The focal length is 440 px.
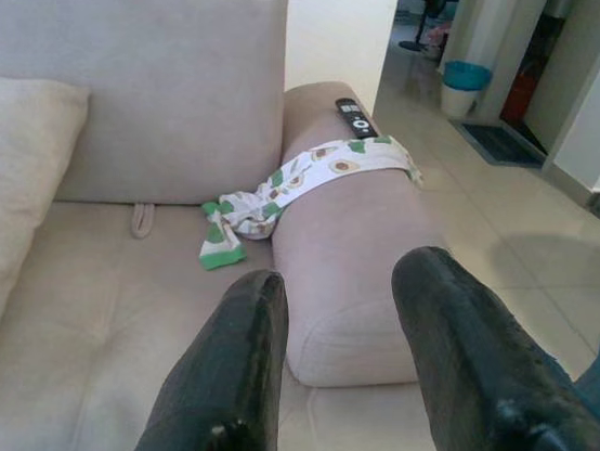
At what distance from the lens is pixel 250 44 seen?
803 millimetres

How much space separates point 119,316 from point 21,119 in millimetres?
325

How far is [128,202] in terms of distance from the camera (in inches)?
33.82

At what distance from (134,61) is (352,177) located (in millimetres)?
429

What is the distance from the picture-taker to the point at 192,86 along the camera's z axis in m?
0.804

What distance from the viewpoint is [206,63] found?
79.7cm

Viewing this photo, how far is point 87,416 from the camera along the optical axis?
51.3 cm

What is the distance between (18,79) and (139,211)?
0.285 m

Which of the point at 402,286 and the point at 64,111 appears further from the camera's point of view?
the point at 64,111

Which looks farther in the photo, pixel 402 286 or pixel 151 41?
pixel 151 41

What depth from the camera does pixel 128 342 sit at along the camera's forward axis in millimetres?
600

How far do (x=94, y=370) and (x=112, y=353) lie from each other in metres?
0.029

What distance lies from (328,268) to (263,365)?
1.674ft

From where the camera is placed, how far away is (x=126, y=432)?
50.6cm

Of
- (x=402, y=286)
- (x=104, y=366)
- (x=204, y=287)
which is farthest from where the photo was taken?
(x=204, y=287)

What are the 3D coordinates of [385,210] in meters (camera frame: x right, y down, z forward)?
(0.122, -0.021, 0.643)

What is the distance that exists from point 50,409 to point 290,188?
46.0 cm

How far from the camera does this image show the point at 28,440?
485 millimetres

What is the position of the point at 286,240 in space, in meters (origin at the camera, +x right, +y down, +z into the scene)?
(-0.022, 0.024, 0.703)

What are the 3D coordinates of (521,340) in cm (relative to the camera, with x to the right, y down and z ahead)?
(3.3, 1.7, 6.5)

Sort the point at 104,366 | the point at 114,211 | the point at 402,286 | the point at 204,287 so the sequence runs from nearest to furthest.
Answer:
the point at 402,286, the point at 104,366, the point at 204,287, the point at 114,211

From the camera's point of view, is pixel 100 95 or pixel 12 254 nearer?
pixel 12 254

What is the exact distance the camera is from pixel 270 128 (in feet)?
2.782
